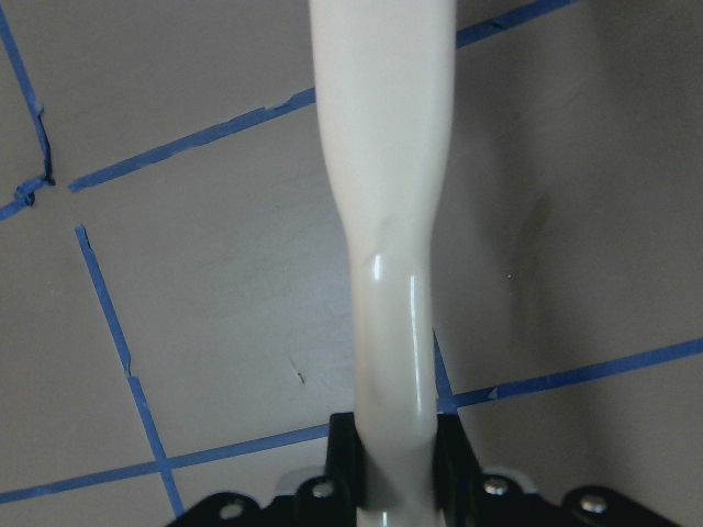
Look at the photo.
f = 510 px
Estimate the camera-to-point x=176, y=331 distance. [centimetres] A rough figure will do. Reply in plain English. Close to 40 cm.
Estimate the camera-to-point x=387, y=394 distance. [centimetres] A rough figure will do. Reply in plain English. Close to 14 cm.
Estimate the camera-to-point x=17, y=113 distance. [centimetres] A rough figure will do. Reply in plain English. Close to 40 cm.
